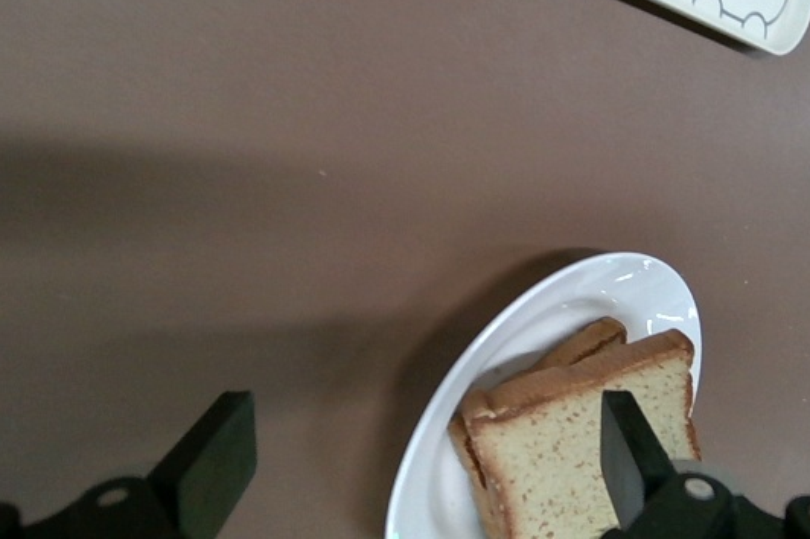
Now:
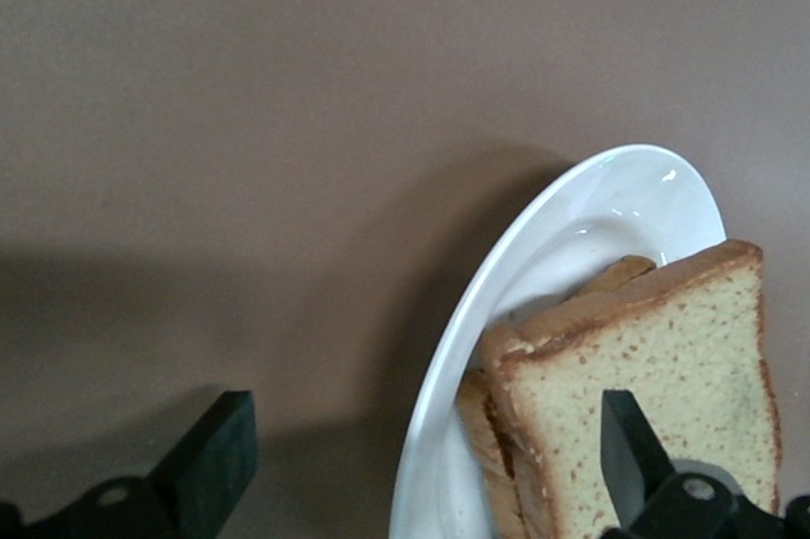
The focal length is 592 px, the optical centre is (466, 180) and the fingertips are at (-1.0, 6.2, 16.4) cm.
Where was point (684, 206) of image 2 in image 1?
[655, 285]
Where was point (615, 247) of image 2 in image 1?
[594, 313]
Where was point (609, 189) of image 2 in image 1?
[588, 280]
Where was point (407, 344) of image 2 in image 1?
[419, 378]
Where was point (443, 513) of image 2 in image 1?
[436, 506]
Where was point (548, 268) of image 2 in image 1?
[533, 333]
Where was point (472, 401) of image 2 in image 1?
[457, 436]
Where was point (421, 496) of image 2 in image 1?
[416, 500]
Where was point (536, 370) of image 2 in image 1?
[497, 429]
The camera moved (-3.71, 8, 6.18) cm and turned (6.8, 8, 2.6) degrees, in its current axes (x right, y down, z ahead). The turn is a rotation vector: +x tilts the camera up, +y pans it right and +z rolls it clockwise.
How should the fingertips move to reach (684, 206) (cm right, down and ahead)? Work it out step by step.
Same point in image 1: (655, 285)
Lens distortion: small
With the camera's turn undone = (655, 285) rotated by (-6.8, -8, -2.6) degrees = (577, 348)
Parallax in y = 348 − 206 = 142 px
Pixels from centre = 348 − 180 = 168 px
Depth = (focal length × move down − pixels from centre × move ahead) ÷ parallax = (592 × 8 − 168 × 6.18) ÷ 142 = (4736 − 1038.24) ÷ 142 = 3697.76 ÷ 142 = 26.0 cm
Right of the camera = (x − centre x) × depth ÷ focal length = (684 − 466) × 26.0 ÷ 592 = 9.6 cm
Down from the camera = (y − centre y) × depth ÷ focal length = (206 − 180) × 26.0 ÷ 592 = 1.1 cm
From the fingertips = (right, down, depth) − fingertips = (9.6, 1.1, 26.0) − (-1.0, 6.2, 16.4) = (10.6, -5.1, 9.6) cm
If I closed now, would that point be between the fingertips? no
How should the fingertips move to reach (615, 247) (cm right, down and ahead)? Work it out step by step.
Same point in image 1: (594, 313)
Lens distortion: small
With the camera's turn undone = (594, 313) rotated by (-6.8, -8, -2.6) degrees = (520, 381)
Parallax in y = 381 − 247 = 134 px
Pixels from centre = 381 − 180 = 201 px
Depth = (focal length × move down − pixels from centre × move ahead) ÷ parallax = (592 × 8 − 201 × 6.18) ÷ 134 = (4736 − 1242.18) ÷ 134 = 3493.82 ÷ 134 = 26.1 cm
Right of the camera = (x − centre x) × depth ÷ focal length = (615 − 466) × 26.1 ÷ 592 = 6.6 cm
Down from the camera = (y − centre y) × depth ÷ focal length = (247 − 180) × 26.1 ÷ 592 = 3.0 cm
From the fingertips = (right, down, depth) − fingertips = (6.6, 3.0, 26.1) − (-1.0, 6.2, 16.4) = (7.6, -3.2, 9.7) cm
If I closed now, would that point be between the fingertips? no
